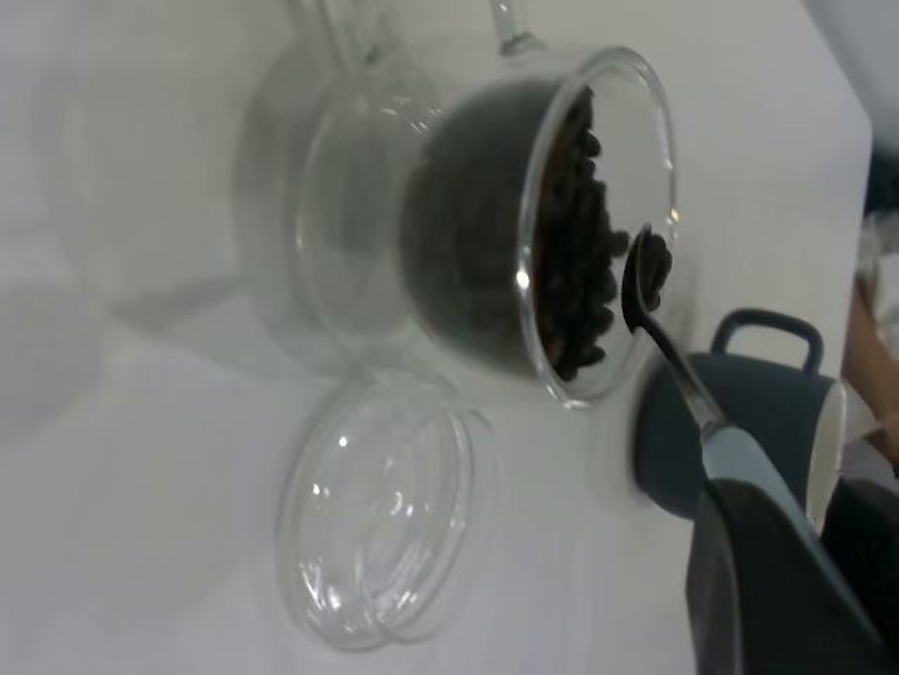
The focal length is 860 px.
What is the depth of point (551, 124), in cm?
18.3
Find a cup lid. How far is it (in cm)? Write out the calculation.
Position in the image: (388, 498)
Edges: (360, 648), (412, 375)
Span in pixels = √((412 - 360)² + (648 - 375)²) = 278 px
Physical span ≈ 9.1 cm
Distance = focal length × physical span / span in pixels = 860 × 9.1 / 278 = 28.2 cm
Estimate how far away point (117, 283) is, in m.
0.19
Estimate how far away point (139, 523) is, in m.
0.21
